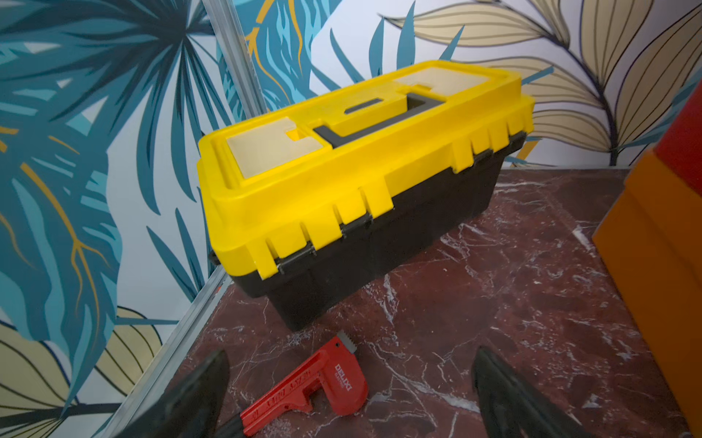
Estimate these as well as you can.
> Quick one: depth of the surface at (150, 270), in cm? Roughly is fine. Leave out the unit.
33
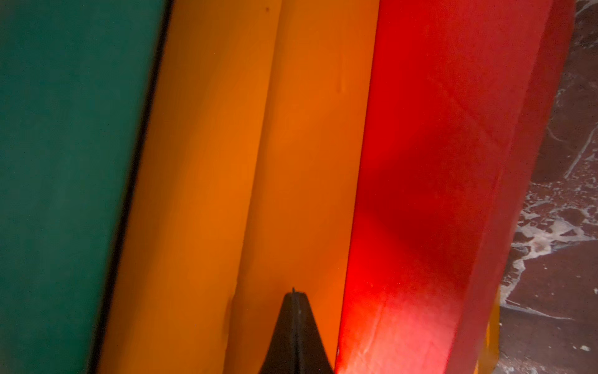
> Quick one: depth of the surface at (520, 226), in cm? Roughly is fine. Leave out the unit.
24
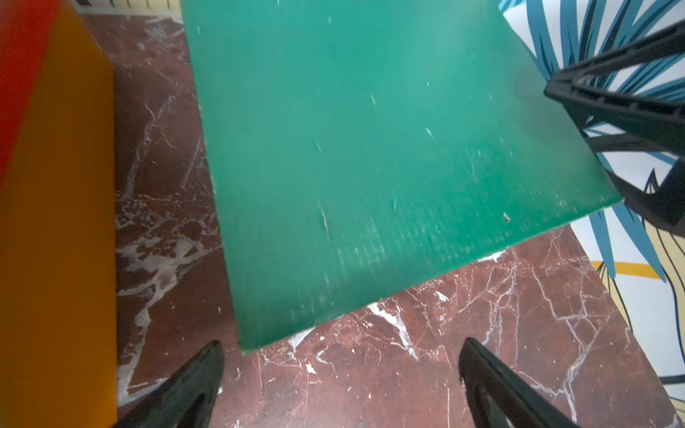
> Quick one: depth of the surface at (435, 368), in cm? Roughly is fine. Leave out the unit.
21
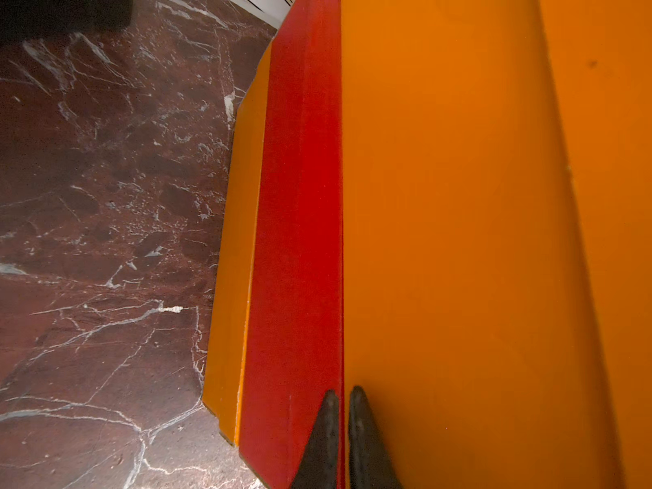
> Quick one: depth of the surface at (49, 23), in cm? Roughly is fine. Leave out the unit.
26
